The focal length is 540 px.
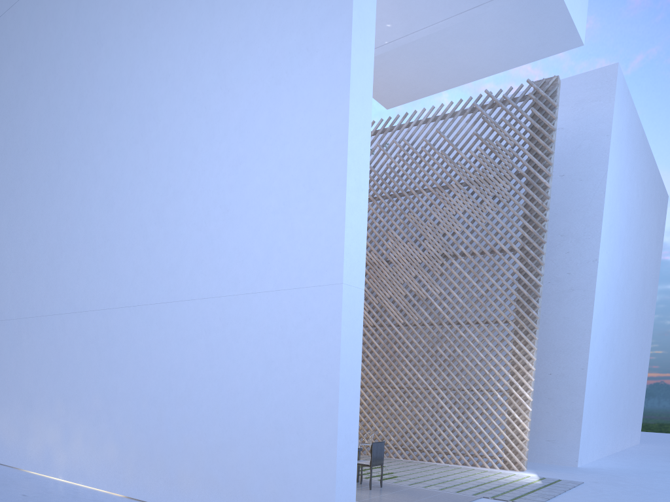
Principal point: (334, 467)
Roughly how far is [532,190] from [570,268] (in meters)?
1.17

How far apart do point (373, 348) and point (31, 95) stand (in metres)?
4.19

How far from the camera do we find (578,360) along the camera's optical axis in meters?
6.61

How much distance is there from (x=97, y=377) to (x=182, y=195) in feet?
5.07

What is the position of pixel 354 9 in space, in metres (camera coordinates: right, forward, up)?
(0.09, 2.52, 2.14)

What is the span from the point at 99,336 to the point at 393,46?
3.46m

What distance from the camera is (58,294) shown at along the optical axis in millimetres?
4366

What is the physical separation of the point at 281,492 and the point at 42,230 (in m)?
3.25

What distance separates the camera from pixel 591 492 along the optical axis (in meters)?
4.98

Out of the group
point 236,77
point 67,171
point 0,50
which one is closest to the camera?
point 236,77

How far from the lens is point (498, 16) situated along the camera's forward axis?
4.44m

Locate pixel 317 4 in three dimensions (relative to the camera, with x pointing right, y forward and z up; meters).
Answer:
(-0.08, 2.62, 2.25)

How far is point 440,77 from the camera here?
5.34 metres

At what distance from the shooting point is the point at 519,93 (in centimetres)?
673

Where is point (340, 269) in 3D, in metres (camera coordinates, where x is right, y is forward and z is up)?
(0.03, 2.69, 0.99)

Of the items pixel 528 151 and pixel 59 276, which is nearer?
pixel 59 276

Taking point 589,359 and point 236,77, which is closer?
point 236,77

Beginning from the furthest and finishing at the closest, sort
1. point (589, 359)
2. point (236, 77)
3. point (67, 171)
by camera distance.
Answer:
1. point (589, 359)
2. point (67, 171)
3. point (236, 77)

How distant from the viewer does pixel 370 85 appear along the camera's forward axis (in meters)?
2.68

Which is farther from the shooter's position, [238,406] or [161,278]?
[161,278]

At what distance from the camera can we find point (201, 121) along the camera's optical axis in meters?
3.18

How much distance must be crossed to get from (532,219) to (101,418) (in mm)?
4840

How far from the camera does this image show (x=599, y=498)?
4697 mm
